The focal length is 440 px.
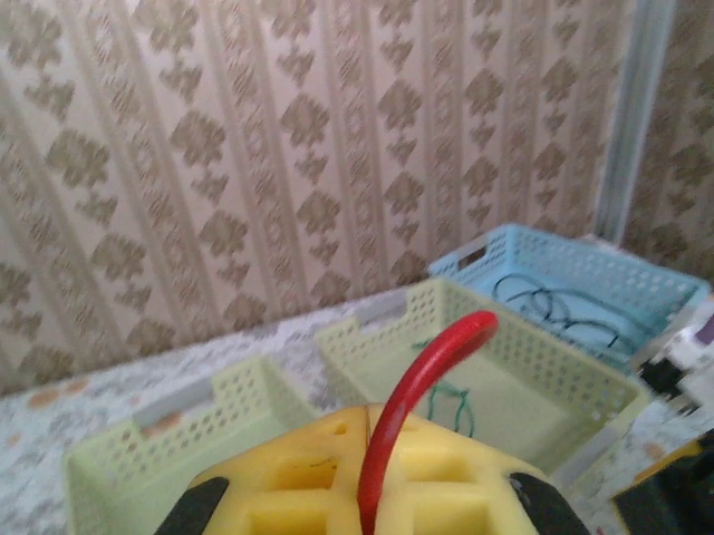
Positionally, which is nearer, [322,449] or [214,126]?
[322,449]

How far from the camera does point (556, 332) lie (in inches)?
19.19

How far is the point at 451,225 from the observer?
0.750 m

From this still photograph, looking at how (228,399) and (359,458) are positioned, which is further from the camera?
(228,399)

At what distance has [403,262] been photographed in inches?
29.40

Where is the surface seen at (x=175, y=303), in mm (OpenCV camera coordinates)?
(-273, 52, 638)

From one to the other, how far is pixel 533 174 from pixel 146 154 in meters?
0.615

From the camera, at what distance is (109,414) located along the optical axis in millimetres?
549

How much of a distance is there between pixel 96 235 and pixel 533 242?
0.643 metres

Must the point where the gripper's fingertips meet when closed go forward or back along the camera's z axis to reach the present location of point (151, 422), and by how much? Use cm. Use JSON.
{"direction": "forward", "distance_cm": 34.3}

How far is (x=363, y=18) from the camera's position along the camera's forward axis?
1.831 feet

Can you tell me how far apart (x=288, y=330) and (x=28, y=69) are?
447mm

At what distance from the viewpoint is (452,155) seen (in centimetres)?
69.1

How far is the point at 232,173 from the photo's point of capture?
0.587m

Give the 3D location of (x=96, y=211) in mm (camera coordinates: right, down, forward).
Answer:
(-337, -73, 549)

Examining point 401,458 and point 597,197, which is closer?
point 401,458

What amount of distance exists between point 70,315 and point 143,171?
0.758 feet

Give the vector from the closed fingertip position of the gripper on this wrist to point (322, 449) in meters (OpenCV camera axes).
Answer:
(-0.008, -0.004, -0.022)

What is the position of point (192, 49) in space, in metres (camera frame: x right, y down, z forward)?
(-0.199, -0.259, 0.509)

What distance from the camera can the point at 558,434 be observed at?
0.460 metres

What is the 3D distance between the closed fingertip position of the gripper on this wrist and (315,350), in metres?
0.538

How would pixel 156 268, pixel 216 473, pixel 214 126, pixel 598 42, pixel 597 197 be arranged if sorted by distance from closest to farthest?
pixel 216 473 → pixel 214 126 → pixel 156 268 → pixel 598 42 → pixel 597 197

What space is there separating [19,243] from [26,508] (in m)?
0.303

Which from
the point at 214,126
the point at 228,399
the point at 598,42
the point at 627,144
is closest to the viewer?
the point at 228,399

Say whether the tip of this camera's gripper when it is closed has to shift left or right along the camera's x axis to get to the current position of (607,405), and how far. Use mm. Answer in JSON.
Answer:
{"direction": "right", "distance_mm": 247}

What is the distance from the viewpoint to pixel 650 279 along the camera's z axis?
0.580m

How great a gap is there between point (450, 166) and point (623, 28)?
358mm
